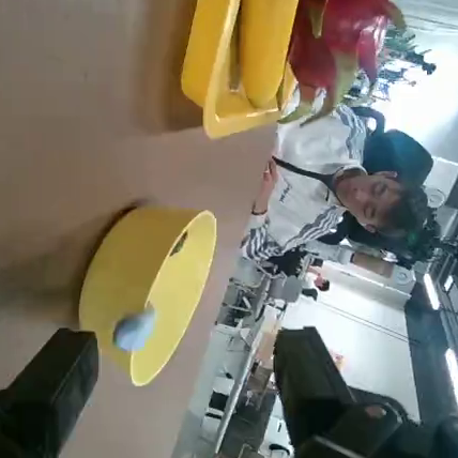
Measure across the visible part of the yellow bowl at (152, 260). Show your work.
Actual size ≈ 9.5 cm
Edges: (111, 358), (176, 209)
Size in the image = √((176 - 111)² + (358 - 209)²) = 163 px
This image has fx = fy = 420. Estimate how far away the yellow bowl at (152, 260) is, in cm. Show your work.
Distance from the camera = focal length · actual size / size in the image = 420 · 9.5 / 163 = 24.5 cm
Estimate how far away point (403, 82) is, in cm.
512.4
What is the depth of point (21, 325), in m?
0.20
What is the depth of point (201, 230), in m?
0.30
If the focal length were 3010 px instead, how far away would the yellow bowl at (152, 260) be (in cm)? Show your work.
Distance from the camera = focal length · actual size / size in the image = 3010 · 9.5 / 163 = 175.4 cm
